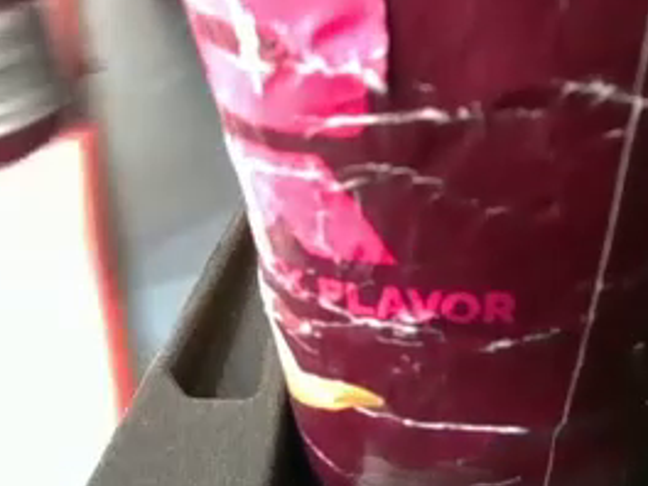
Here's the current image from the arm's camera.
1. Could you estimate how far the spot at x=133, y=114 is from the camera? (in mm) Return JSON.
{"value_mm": 360}
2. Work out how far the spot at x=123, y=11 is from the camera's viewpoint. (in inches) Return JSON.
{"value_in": 16.2}
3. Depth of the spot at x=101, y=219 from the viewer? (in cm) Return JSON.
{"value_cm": 32.1}
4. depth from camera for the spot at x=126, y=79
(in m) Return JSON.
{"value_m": 0.376}
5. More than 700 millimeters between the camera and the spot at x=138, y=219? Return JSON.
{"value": false}
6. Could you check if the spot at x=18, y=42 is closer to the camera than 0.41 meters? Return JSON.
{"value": true}
